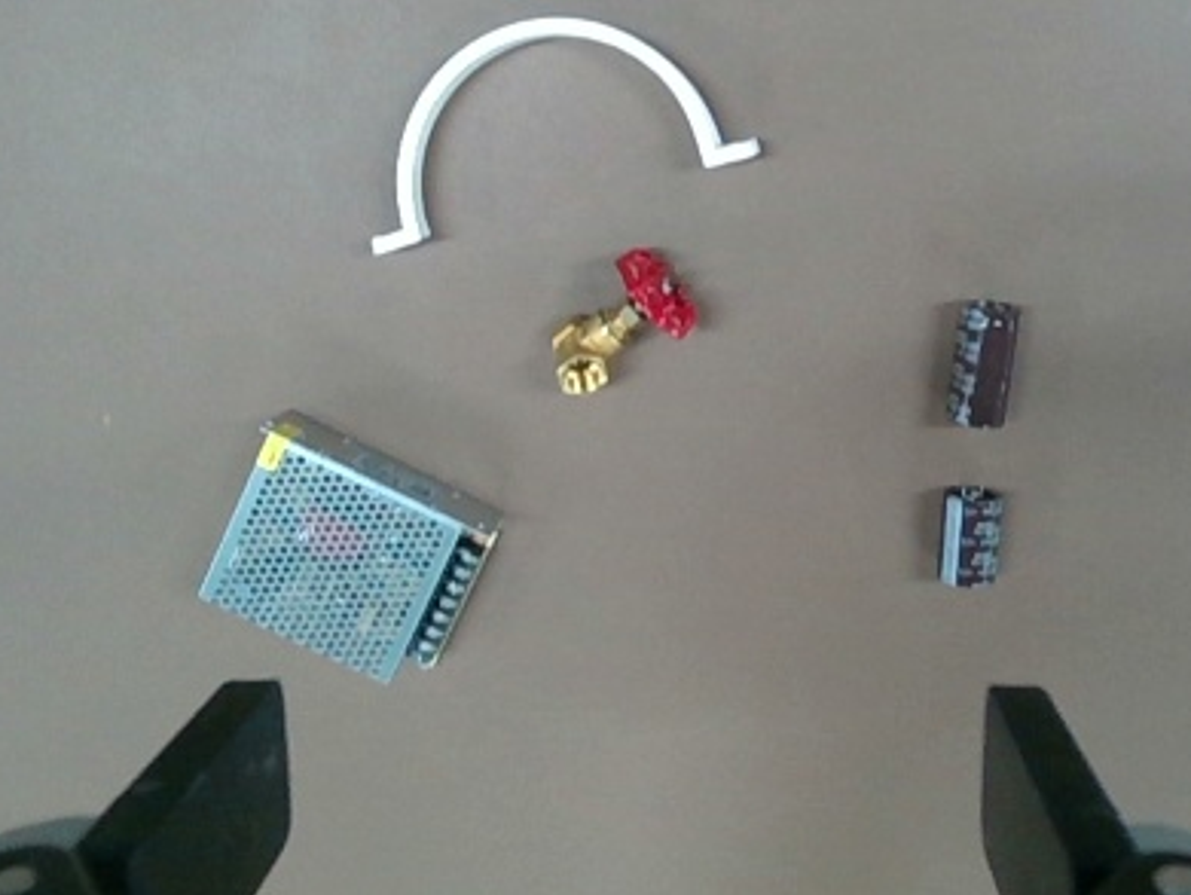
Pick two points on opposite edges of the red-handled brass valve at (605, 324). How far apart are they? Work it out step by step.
Physical size ≈ 7.3 cm
Edges: (555, 355), (675, 282)
Size in pixels = √((675 − 555)² + (355 − 282)²) = 140 px
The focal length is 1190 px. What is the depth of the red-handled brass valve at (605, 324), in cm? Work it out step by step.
Distance from the camera = focal length × physical size ÷ size in pixels = 1190 × 7.3 ÷ 140 = 62.0 cm
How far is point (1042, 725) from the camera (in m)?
0.137
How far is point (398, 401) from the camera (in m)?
0.631
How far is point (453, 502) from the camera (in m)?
0.622
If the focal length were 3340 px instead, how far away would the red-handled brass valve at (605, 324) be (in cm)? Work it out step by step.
Distance from the camera = focal length × physical size ÷ size in pixels = 3340 × 7.3 ÷ 140 = 174.2 cm
